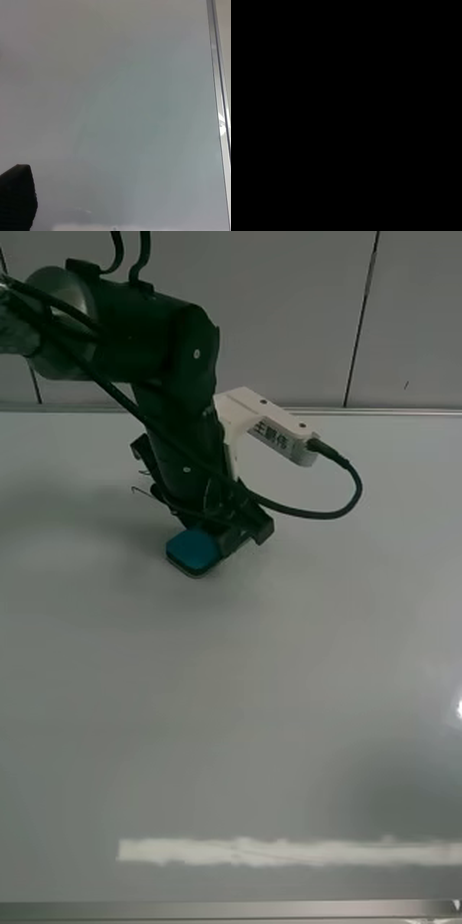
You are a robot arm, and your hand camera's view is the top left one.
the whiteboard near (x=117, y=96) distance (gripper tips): 343 mm.
